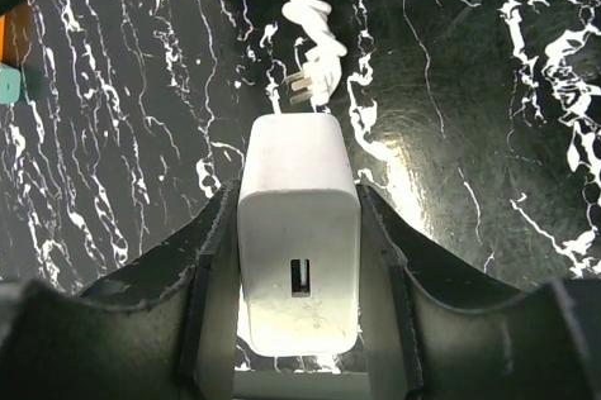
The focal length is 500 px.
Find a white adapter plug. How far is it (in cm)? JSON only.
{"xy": [299, 260], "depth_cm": 12.5}
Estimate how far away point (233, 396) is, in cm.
48.0
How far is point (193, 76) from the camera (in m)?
0.455
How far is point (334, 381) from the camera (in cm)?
41.6
